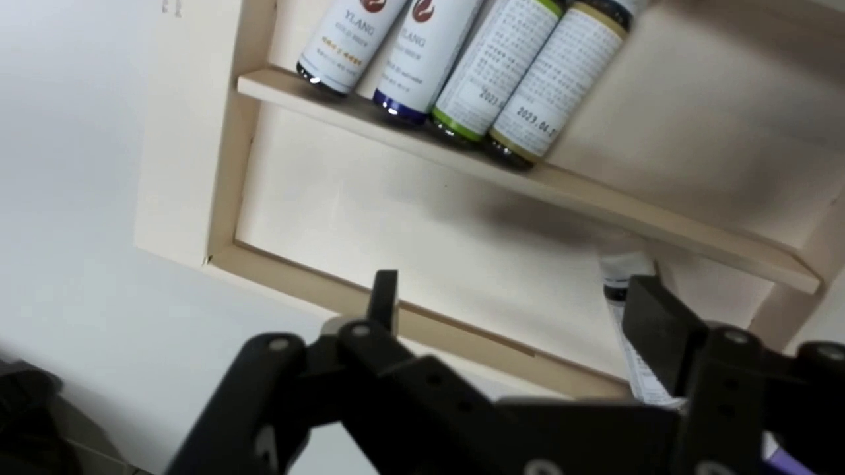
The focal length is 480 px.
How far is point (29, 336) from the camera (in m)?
0.293
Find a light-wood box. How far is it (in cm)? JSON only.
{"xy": [300, 196], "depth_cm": 23.3}
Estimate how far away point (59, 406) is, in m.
0.311
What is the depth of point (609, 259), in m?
0.219
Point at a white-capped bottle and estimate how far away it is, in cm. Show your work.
Location: (517, 27)
Edge pixels: (469, 46), (520, 79)
Size in pixels = √((520 - 469)² + (79 - 46)²) = 61 px
Real size ≈ 2.3 cm
Distance = focal length × real size / size in pixels = 480 × 2.3 / 61 = 18.1 cm
